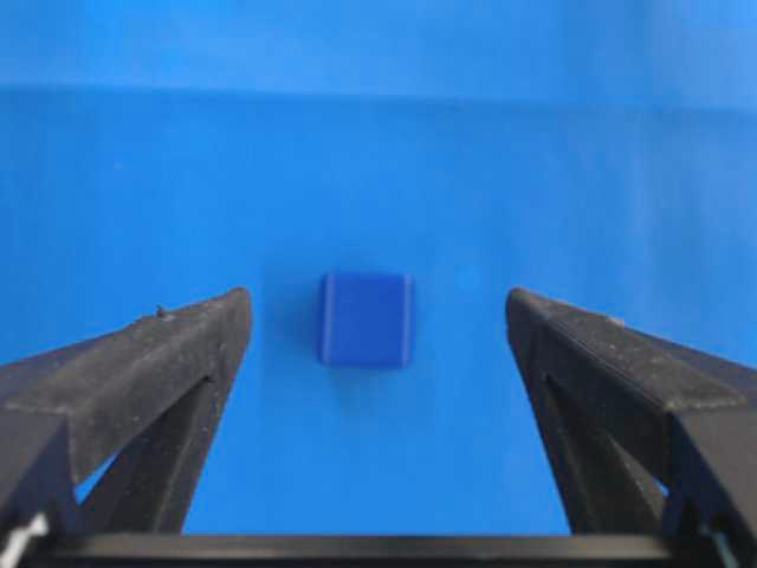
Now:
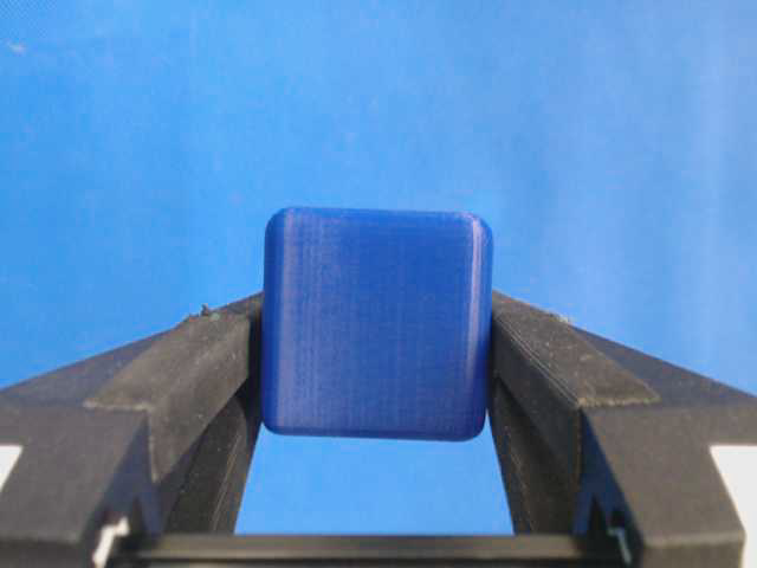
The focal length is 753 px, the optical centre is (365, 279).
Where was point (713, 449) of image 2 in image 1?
moved
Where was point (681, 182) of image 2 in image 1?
[626, 260]
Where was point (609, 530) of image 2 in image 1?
on the gripper
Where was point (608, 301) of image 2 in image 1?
hidden
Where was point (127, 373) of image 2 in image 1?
on the gripper
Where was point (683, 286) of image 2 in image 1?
hidden
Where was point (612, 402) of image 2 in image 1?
on the gripper
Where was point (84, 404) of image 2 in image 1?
on the gripper
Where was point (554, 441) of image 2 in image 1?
on the gripper
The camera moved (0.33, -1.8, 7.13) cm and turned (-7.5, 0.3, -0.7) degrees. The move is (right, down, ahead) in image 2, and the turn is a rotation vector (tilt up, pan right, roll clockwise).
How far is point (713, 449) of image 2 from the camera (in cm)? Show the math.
Same point in image 1: it moved, so can't triangulate
Depth by eye: about 8.7 cm
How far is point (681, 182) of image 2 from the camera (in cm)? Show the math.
Same point in image 1: (626, 260)
Lens distortion: small
Without the rotation = (626, 260) rotated by (7.5, -0.3, 0.7) degrees = (625, 164)
Disparity in x = 625 - 681 = -56 px
Pixels from centre = 625 - 365 = 260 px
Depth = (focal length * move right - pixels from centre * move ahead) / disparity = (753 * 0.33 - 260 * 7.13) / (-56) = (248.49 - 1853.8) / (-56) = -1605.31 / (-56) = 28.7 cm
